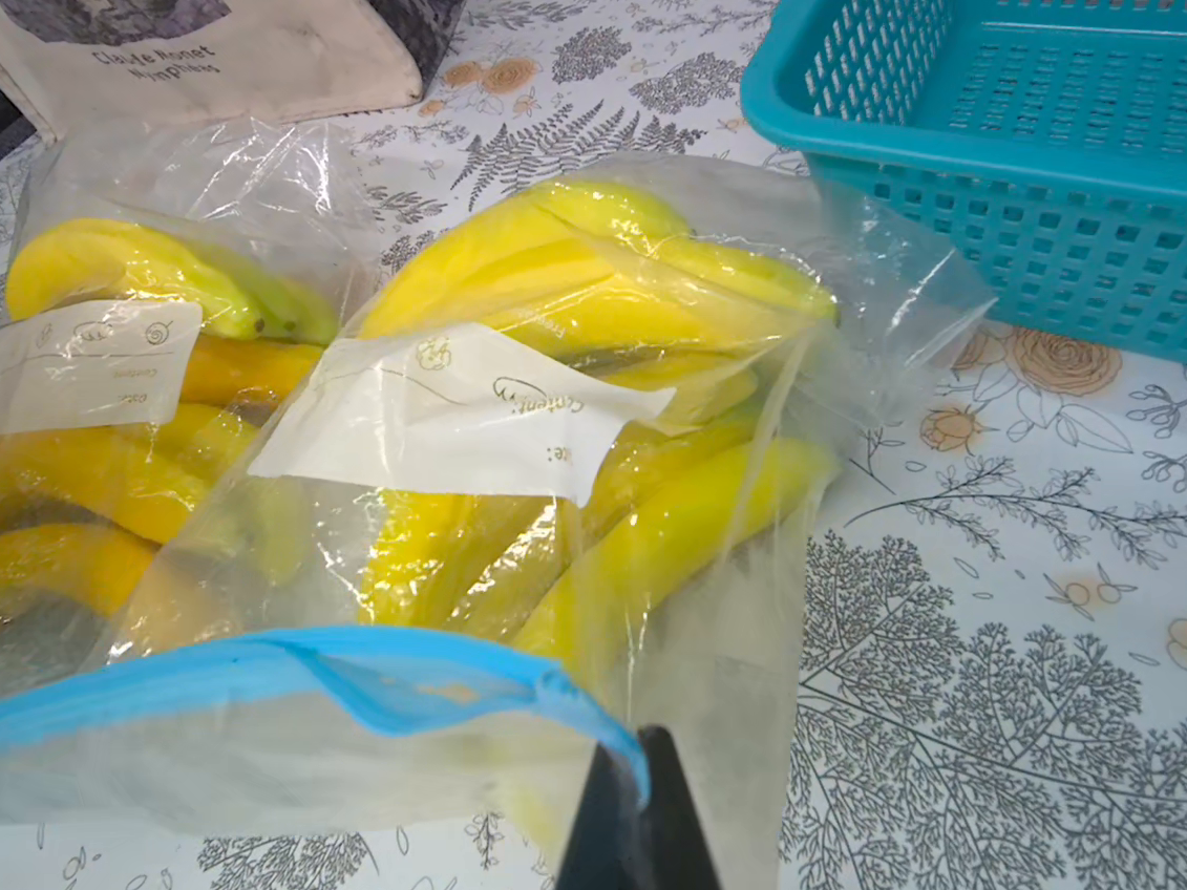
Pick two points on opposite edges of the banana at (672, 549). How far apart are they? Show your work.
Real size ≈ 2.9 cm
Opposite edges: (635, 507), (694, 574)
Apparent size = √((694 − 635)² + (574 − 507)²) = 89 px
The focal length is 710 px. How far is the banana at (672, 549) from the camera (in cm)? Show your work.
Distance = focal length × real size / apparent size = 710 × 2.9 / 89 = 23.1 cm
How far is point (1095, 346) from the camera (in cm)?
27.8
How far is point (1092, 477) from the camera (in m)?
0.249
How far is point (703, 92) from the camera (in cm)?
43.2
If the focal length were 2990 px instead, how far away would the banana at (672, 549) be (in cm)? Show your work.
Distance = focal length × real size / apparent size = 2990 × 2.9 / 89 = 97.4 cm
